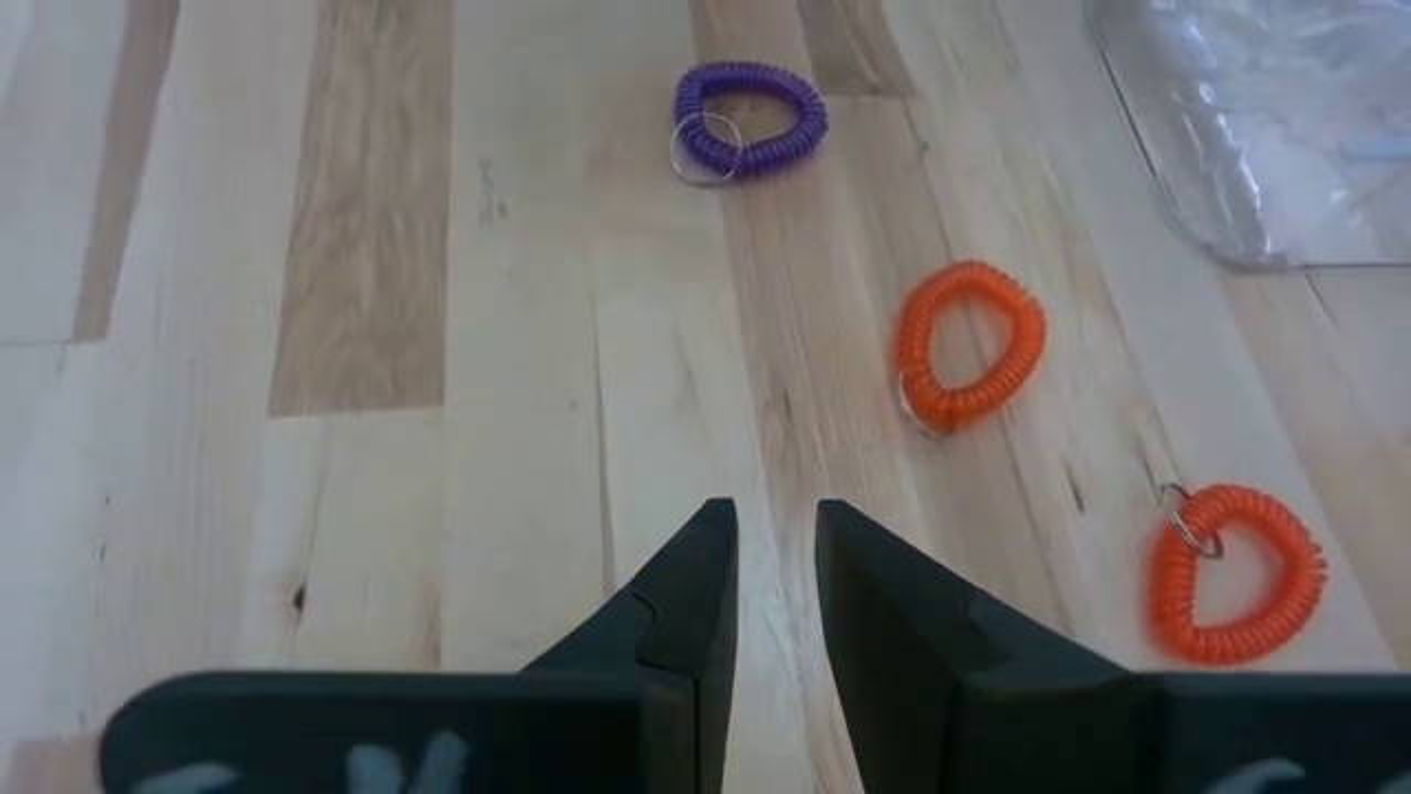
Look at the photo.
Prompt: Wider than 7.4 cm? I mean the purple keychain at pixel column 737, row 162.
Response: No

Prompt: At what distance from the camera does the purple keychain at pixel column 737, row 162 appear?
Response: 24.0 cm

